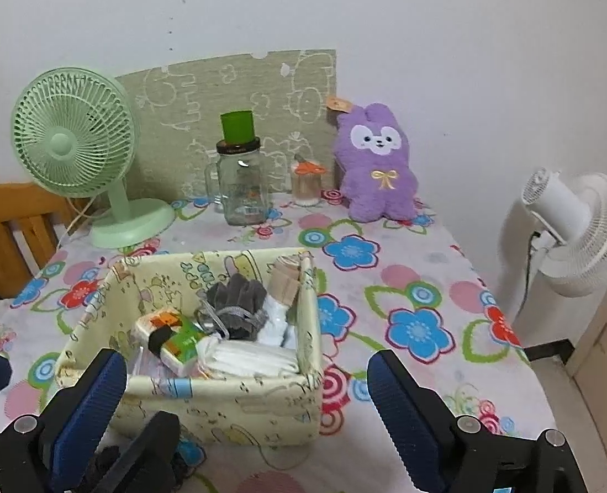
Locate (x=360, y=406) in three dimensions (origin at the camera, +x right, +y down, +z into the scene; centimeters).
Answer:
(5.6, 14.1, 27.9)

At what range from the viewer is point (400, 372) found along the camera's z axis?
99 mm

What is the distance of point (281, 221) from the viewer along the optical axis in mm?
578

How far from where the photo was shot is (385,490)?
0.685 feet

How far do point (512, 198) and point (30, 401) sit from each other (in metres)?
0.99

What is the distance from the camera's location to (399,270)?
450 mm

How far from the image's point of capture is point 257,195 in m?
0.55

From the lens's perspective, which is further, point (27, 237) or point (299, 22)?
point (27, 237)

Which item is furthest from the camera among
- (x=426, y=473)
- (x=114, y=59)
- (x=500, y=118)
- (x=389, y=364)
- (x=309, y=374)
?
(x=500, y=118)

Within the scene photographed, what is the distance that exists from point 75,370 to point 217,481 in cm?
14.1

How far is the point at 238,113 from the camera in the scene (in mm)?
496

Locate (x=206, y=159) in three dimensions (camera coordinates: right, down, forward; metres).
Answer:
(-0.191, -0.176, 0.649)

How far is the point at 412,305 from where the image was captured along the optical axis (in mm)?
392

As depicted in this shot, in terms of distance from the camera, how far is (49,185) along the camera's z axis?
425 mm

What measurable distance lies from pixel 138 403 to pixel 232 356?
79 millimetres

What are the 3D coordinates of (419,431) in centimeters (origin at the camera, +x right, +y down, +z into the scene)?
(3.3, 4.8, 7.7)

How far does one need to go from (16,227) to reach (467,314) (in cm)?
100.4

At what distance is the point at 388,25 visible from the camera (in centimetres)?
53.0

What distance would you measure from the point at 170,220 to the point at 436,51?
24.30 inches

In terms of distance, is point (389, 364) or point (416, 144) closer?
point (389, 364)

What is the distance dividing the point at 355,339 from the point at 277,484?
0.17 meters

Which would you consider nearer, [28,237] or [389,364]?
[389,364]

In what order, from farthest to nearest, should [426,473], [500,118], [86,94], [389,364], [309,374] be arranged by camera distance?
[500,118] > [86,94] > [309,374] > [389,364] > [426,473]
